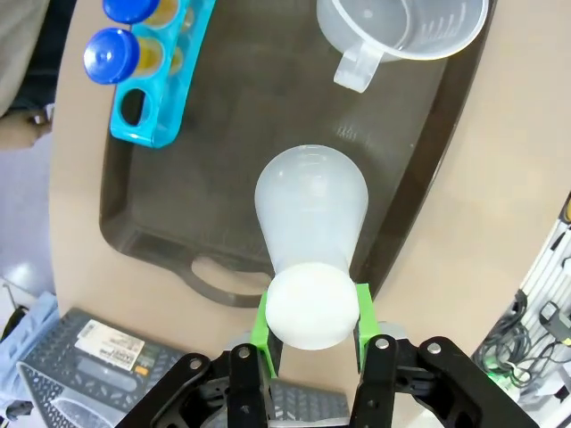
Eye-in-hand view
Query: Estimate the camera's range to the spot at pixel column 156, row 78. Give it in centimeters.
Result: 20.3 centimeters
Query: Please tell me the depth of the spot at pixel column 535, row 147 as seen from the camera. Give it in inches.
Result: 10.7 inches
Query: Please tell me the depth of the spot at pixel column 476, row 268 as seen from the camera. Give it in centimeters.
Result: 33.3 centimeters
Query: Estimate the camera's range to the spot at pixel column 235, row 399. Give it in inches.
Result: 3.2 inches
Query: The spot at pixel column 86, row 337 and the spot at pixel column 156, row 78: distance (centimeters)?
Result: 32.6 centimeters
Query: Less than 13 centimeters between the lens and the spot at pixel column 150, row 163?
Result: No
